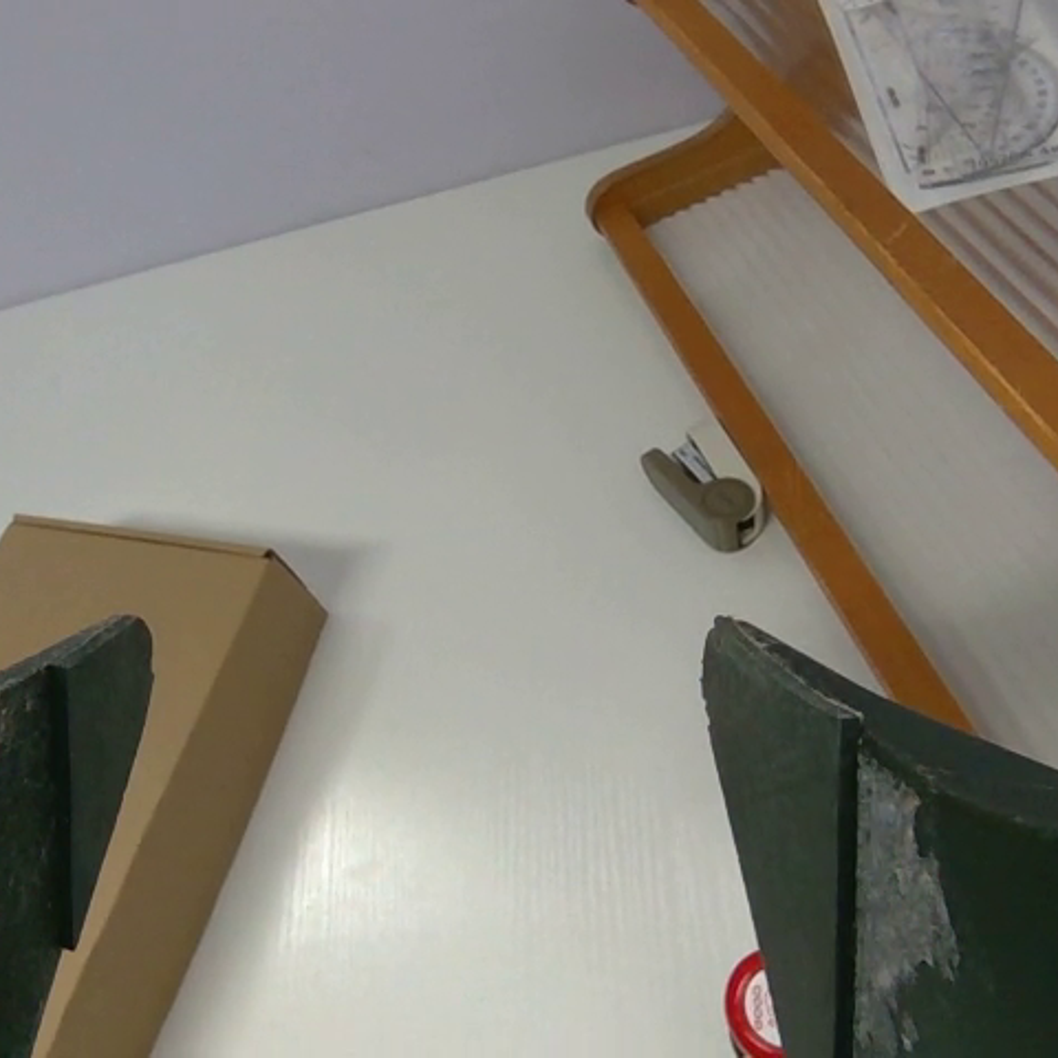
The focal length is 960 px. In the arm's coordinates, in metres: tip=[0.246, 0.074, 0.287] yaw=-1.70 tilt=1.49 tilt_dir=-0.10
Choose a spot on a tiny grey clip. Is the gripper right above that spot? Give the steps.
Tiny grey clip: at (702, 494)
Going straight down, the gripper lands at: (661, 974)
Gap right in the picture: about 0.046 m
Gap up in the picture: about 0.206 m
Picture right, in the arm's axes = (cos(yaw), sin(yaw)) = (cos(-1.70), sin(-1.70)) = (-0.129, -0.992)
Picture up, in the arm's axes = (-sin(yaw), cos(yaw)) = (0.992, -0.129)
Move = gap right * picture right + gap up * picture up = 0.046 * (-0.129, -0.992) + 0.206 * (0.992, -0.129) = (0.198, -0.072) m
Target = tip + move = (0.246, 0.074) + (0.198, -0.072) = (0.444, 0.002) m
Length of the move = sqrt(0.198^2 + (-0.072)^2) = 0.211 m
Lined up (within 0.02 m)? 0.211 >= 0.02, so no
